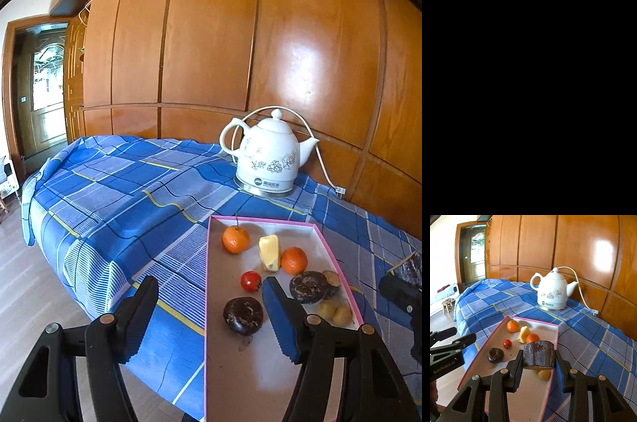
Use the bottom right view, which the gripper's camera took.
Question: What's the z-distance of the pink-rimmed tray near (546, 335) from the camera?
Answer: 0.316 m

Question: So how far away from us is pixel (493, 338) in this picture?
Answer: 0.279 m

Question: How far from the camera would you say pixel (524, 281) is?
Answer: 0.828 m

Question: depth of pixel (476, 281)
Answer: 3.592 m

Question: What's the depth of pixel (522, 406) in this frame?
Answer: 0.140 m

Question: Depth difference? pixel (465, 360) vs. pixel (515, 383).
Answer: 0.169 m

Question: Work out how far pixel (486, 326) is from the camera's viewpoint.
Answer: 0.343 m

